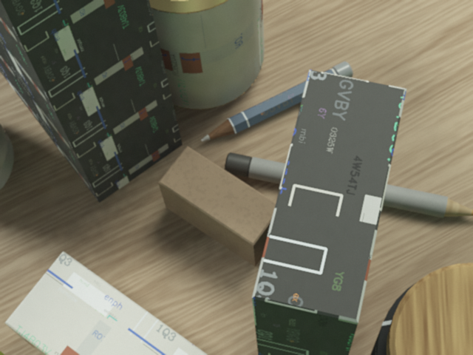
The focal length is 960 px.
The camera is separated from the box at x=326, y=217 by 33 cm.
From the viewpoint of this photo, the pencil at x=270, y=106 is 54 cm away.
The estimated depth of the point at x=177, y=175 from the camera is 50 cm.
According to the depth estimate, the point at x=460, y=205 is 52 cm from the camera.
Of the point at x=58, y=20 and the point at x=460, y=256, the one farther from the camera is the point at x=460, y=256.
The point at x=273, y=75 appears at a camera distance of 56 cm.
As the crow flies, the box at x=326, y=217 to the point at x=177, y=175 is 18 cm.
